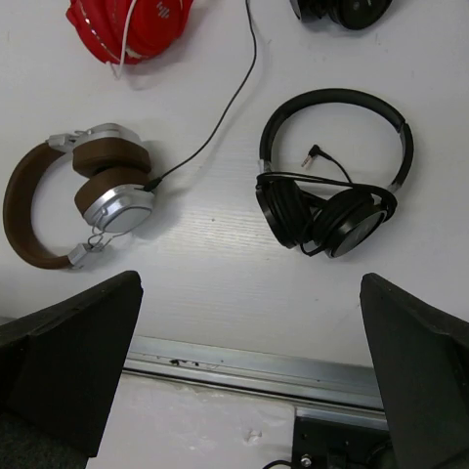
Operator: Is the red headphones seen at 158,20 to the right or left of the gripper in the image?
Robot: left
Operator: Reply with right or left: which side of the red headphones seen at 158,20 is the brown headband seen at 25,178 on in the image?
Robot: left
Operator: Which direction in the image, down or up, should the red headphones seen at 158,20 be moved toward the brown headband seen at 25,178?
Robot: down
